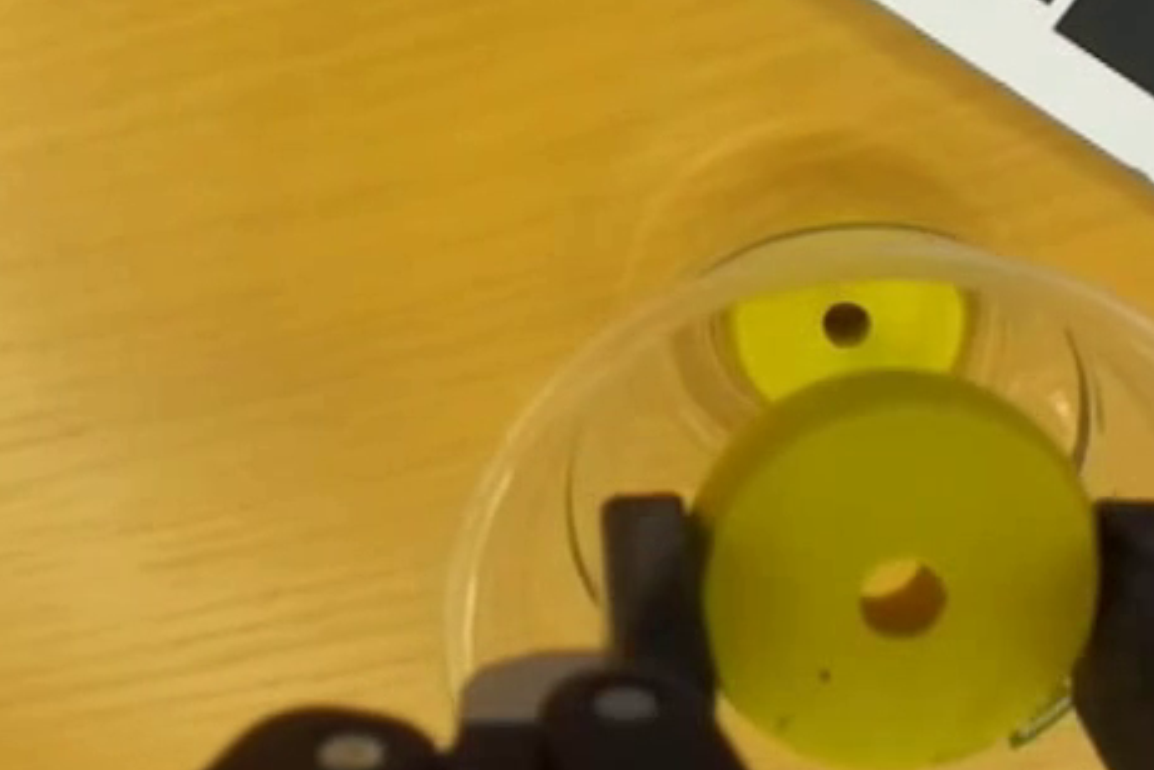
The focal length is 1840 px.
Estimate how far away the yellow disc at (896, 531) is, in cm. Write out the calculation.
Physical span ≈ 3.6 cm
Opposite edges: (884, 371), (914, 769)
Apparent span = √((914 − 884)² + (769 − 371)²) = 399 px
Depth = focal length × physical span ÷ apparent span = 1840 × 3.6 ÷ 399 = 16.6 cm
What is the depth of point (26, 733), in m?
0.348
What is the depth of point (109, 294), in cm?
31.2
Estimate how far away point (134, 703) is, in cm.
34.4
